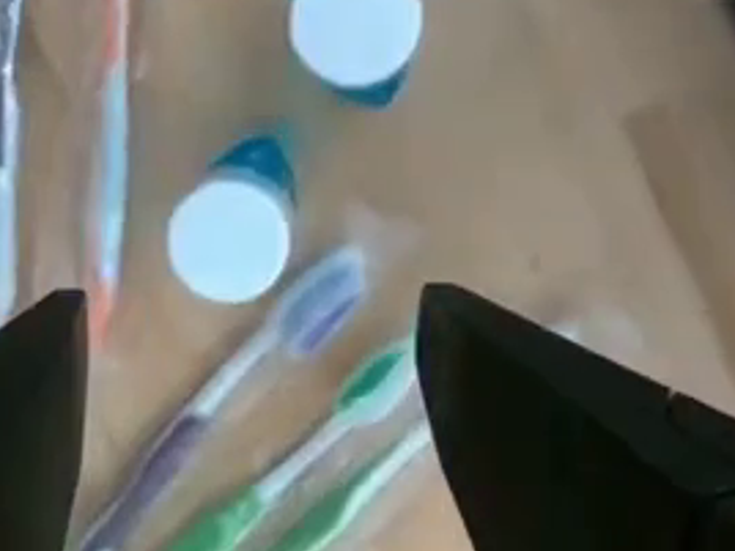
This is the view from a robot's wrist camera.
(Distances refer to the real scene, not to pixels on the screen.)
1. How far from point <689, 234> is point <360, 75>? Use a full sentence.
The segment joining point <360, 75> and point <689, 234> has a length of 13.5 centimetres.
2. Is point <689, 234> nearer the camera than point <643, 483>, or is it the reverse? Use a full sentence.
Between point <689, 234> and point <643, 483>, the lens is nearest to point <643, 483>.
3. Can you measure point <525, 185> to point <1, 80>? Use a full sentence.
A string stretched from point <525, 185> to point <1, 80> would measure 14.6 centimetres.
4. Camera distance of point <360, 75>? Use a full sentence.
The scene depth at point <360, 75> is 15.6 centimetres.
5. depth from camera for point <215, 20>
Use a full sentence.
In camera coordinates, point <215, 20> has a depth of 23.7 centimetres.
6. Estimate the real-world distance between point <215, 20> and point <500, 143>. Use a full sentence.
The actual distance between point <215, 20> and point <500, 143> is close to 8.4 centimetres.
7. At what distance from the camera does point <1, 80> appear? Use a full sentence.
From where the picture was taken, point <1, 80> is about 23.1 centimetres away.
